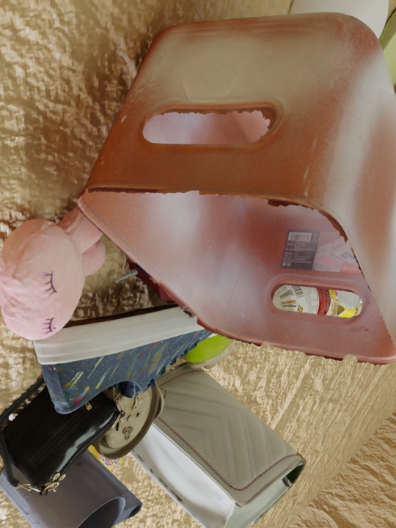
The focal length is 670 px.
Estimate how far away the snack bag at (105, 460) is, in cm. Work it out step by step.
Edges: (87, 448), (119, 464)
True span across the line of sight ≈ 4.4 cm
Apparent span = sqrt((119 - 87)^2 + (464 - 448)^2) = 36 px
Distance = focal length * true span / apparent span = 670 * 4.4 / 36 = 81.9 cm
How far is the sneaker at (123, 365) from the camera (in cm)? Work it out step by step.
Edges: (43, 378), (211, 333)
True span across the line of sight ≈ 16.5 cm
Apparent span = sqrt((211 - 43)^2 + (378 - 333)^2) = 174 px
Distance = focal length * true span / apparent span = 670 * 16.5 / 174 = 63.5 cm
